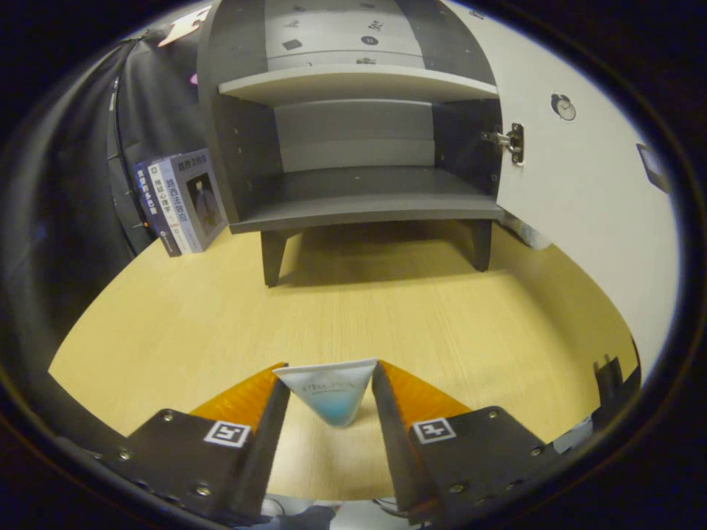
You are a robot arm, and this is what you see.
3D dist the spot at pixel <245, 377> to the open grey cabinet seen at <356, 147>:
487 millimetres
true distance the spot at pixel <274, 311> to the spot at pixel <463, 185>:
346 millimetres
